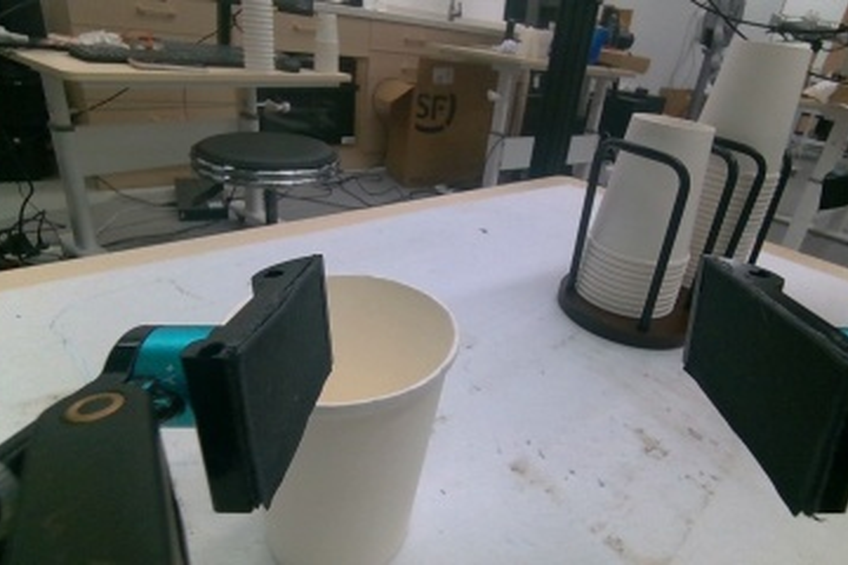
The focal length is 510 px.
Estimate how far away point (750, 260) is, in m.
0.442
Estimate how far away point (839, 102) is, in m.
2.090
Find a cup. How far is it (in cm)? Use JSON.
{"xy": [340, 509], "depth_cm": 16.0}
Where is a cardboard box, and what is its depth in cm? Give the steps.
Pixel: (434, 111)
Edge pixels: (434, 60), (434, 182)
Span in pixels = 182 - 60 = 122 px
Real span: about 62.0 cm
Distance = focal length * real span / span in pixels = 510 * 62.0 / 122 = 259.2 cm
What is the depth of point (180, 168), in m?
2.149
